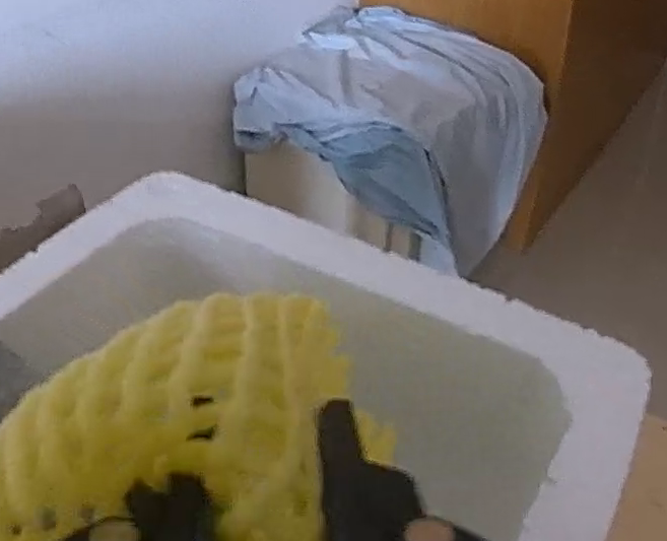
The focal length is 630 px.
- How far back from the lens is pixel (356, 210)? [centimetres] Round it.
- 126 cm
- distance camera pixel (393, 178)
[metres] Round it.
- 1.16 m
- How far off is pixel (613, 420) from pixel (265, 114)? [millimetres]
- 1210 mm
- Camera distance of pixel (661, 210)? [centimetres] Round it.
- 191 cm
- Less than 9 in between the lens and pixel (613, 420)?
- yes
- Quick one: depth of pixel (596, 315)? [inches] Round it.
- 60 in
